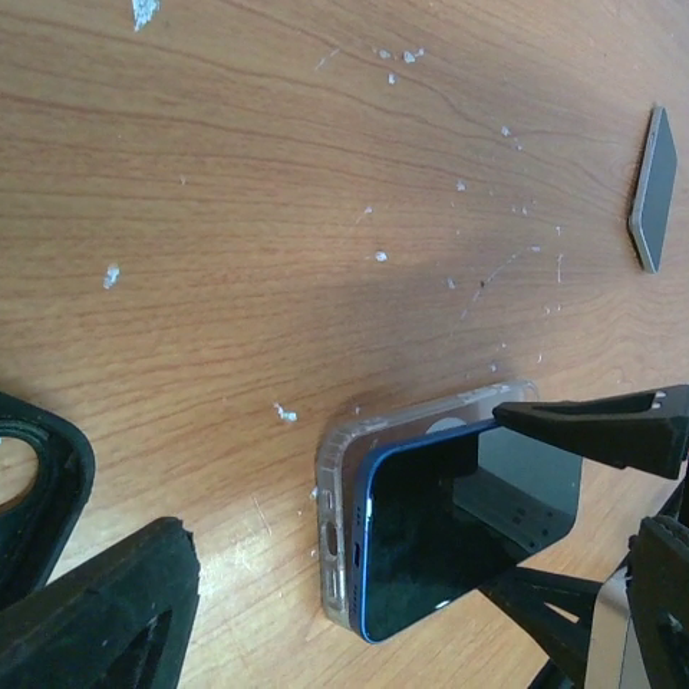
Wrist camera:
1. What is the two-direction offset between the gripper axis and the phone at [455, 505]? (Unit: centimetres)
Go 1.8 cm to the right and 7.7 cm down.
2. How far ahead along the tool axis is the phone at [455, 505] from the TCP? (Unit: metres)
About 0.102 m along the axis.
